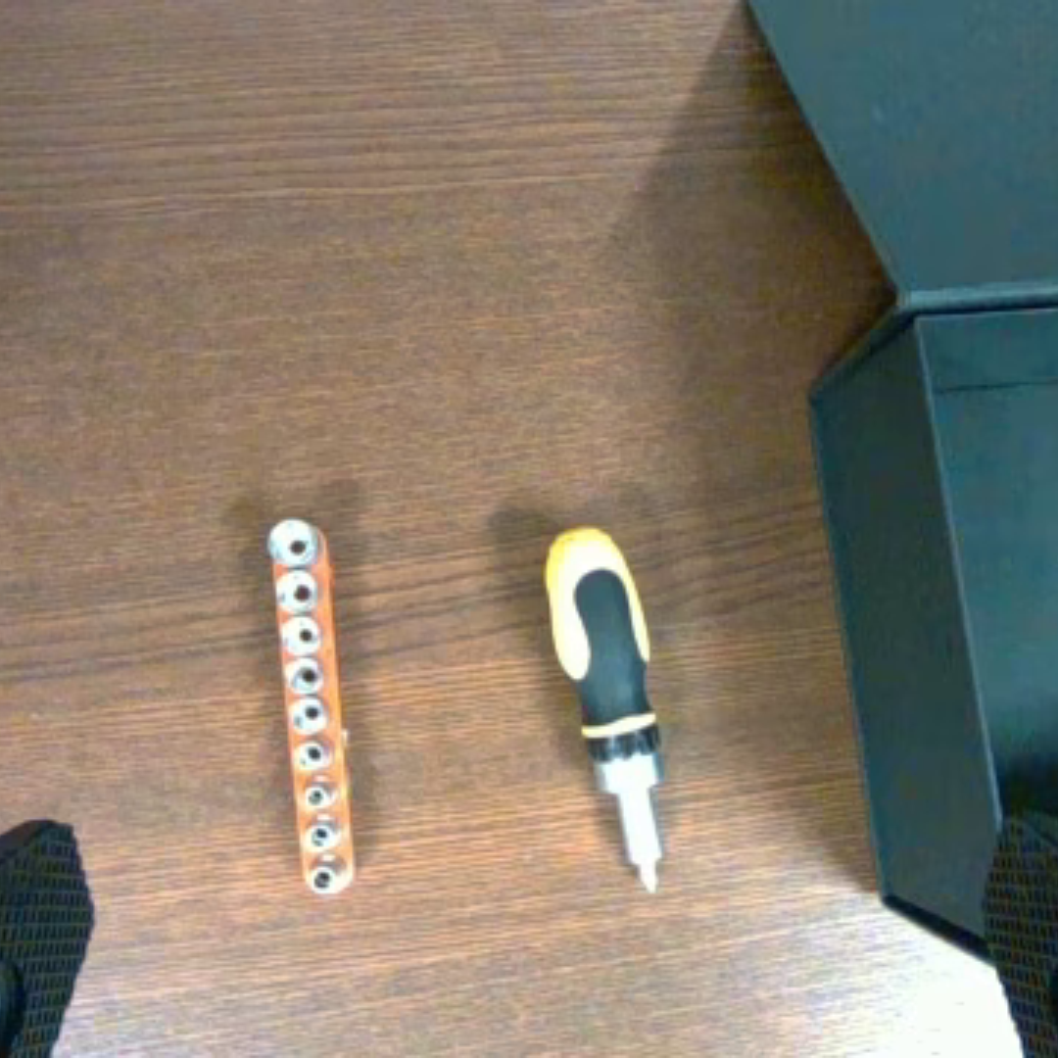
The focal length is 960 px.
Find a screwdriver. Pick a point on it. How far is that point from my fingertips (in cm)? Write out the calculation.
Where the fingertips would meet: at (533, 870), depth ≈ 9.5 cm
Screwdriver: at (603, 648), depth ≈ 30.3 cm
Ahead = object depth - fingertip depth = 30.3 - 9.5 = 20.8 cm
Right of the fingertips ≈ 2.0 cm
Down from the fingertips ≈ 0.3 cm
Total distance = √(ahead² + right² + down²) = √(20.8² + 2.0² + 0.3²) = 20.9 cm
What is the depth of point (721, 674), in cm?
33.3
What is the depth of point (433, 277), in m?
0.351
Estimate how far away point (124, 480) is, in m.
0.332
